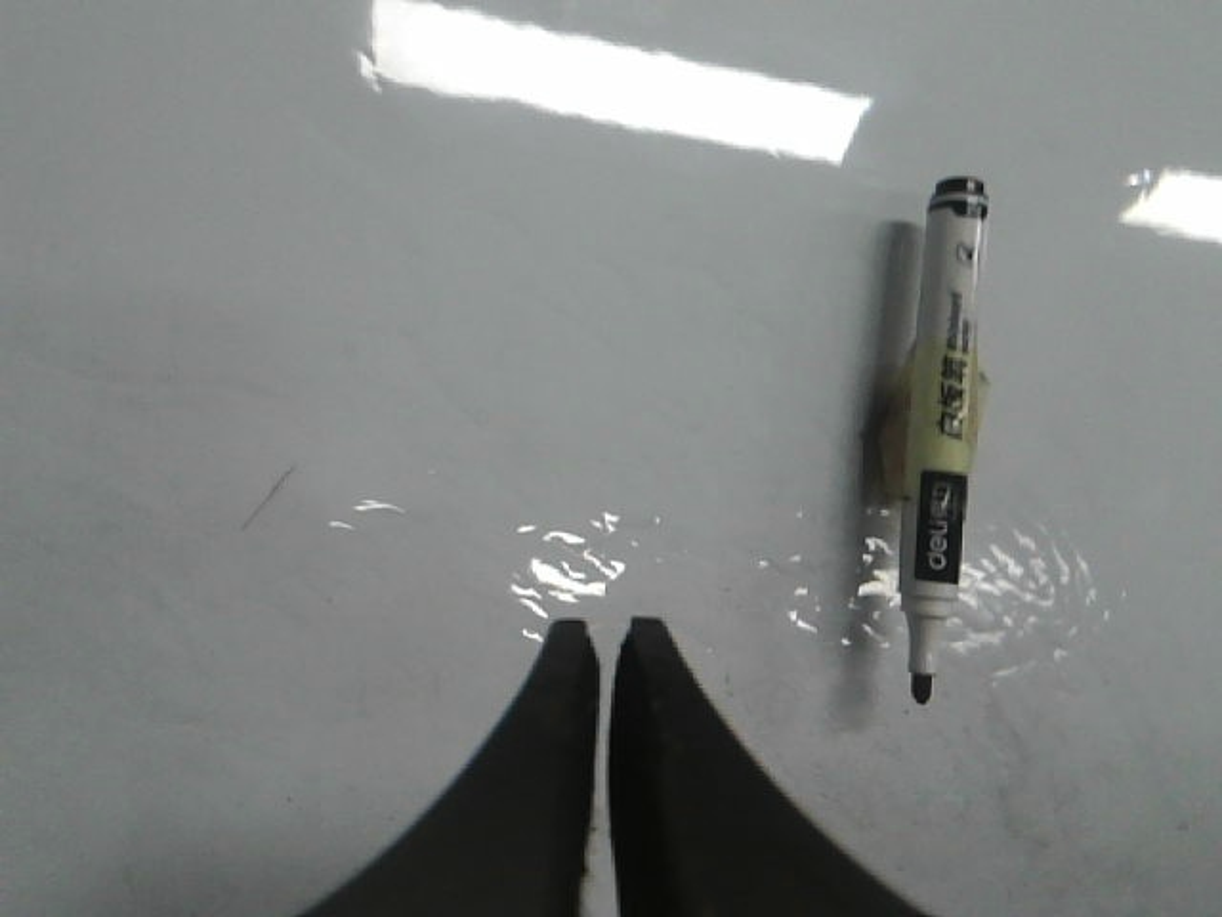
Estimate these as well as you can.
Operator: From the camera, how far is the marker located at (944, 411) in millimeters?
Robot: 239 millimeters
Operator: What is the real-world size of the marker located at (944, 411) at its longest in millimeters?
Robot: 136 millimeters
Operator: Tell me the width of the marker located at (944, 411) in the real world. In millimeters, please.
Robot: 16 millimeters
